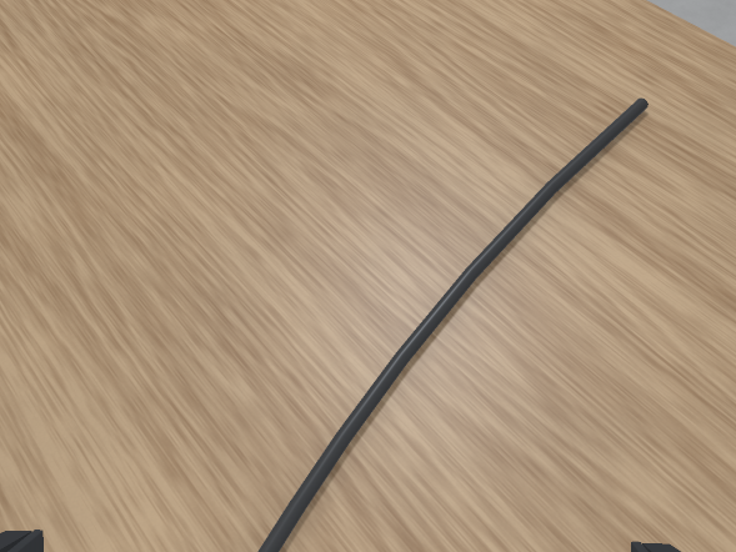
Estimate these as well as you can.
- front-most of the spot at column 724, row 138, the spot at column 664, row 3: the spot at column 724, row 138
- the spot at column 441, row 145 distance to camera: 11.2 in
- estimated depth of the spot at column 650, row 287: 9.5 in
- depth at the spot at column 670, row 220: 10.0 in
- the spot at column 360, row 271 camera depth: 10.0 in
- real distance the spot at column 724, row 138 to the spot at column 650, row 287: 2.8 in
- the spot at column 360, row 271 → the spot at column 289, row 257 length: 1.0 in
- camera depth of the spot at column 289, row 257: 10.2 in
